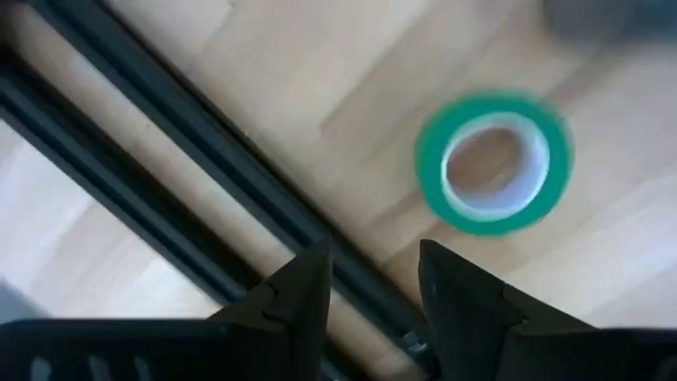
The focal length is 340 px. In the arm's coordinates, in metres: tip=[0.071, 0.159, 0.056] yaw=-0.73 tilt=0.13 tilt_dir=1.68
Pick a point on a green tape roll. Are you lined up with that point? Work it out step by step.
Green tape roll: at (492, 164)
Going straight down, the gripper lands at: (374, 196)
Gap right in the picture ≈ 0.056 m
Gap up in the picture ≈ 0.017 m
Picture right, in the arm's axes = (cos(yaw), sin(yaw)) = (cos(-0.73), sin(-0.73)) = (0.745, -0.667)
Picture up, in the arm's axes = (-sin(yaw), cos(yaw)) = (0.667, 0.745)
Move = gap right × picture right + gap up × picture up = 0.056 × (0.745, -0.667) + 0.017 × (0.667, 0.745) = (0.053, -0.025) m
New position = tip + move = (0.071, 0.159) + (0.053, -0.025) = (0.124, 0.134) m
Distance to move = √(0.053² + (-0.025)²) = 0.059 m
Lined up (within 0.02 m)? 0.059 ≥ 0.02, so no
